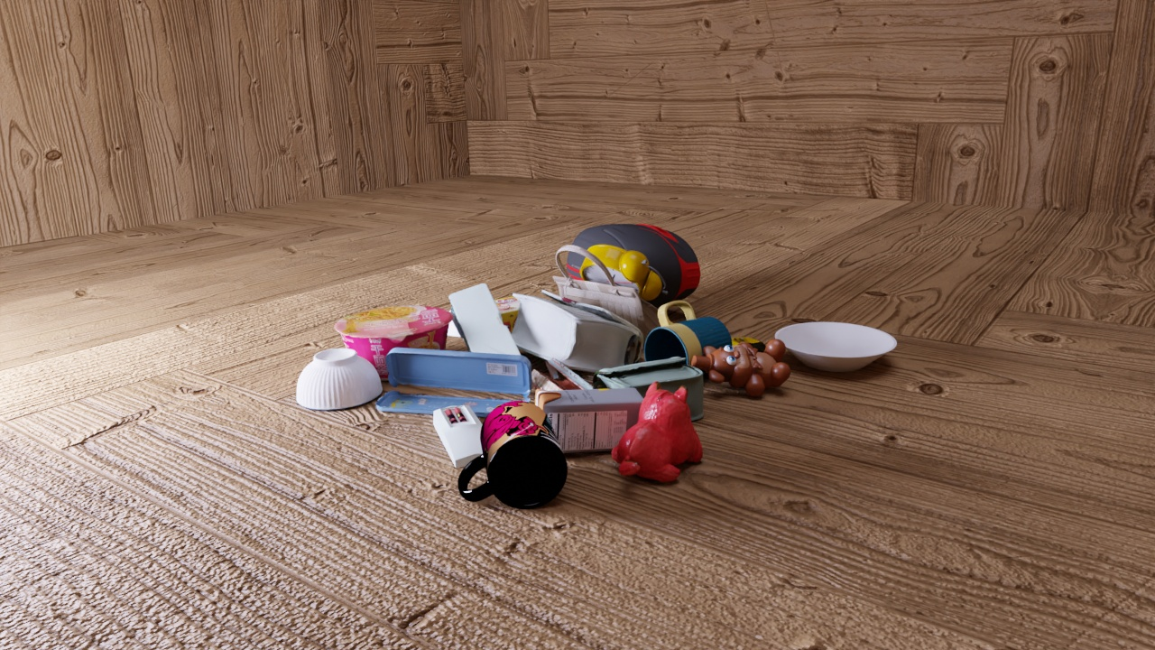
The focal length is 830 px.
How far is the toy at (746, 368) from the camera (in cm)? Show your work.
Edge pixels: (690, 361), (785, 351)
True span across the view ≈ 13.2 cm
Apparent span = sqrt((785 - 690)^2 + (361 - 351)^2) = 96 px
Distance from the camera = focal length * true span / apparent span = 830 * 13.2 / 96 = 114.1 cm
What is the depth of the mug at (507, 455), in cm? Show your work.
Edge pixels: (459, 474), (567, 474)
True span across the view ≈ 11.5 cm
Apparent span = 567 - 459 = 108 px
Distance from the camera = focal length * true span / apparent span = 830 * 11.5 / 108 = 88.4 cm
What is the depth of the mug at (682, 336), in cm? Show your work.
Edge pixels: (645, 339), (732, 339)
True span across the view ≈ 12.6 cm
Apparent span = 732 - 645 = 87 px
Distance from the camera = focal length * true span / apparent span = 830 * 12.6 / 87 = 120.2 cm
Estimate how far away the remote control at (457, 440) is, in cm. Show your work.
Edge pixels: (458, 405), (458, 468)
True span across the view ≈ 7.7 cm
Apparent span = 468 - 405 = 63 px
Distance from the camera = focal length * true span / apparent span = 830 * 7.7 / 63 = 101.4 cm
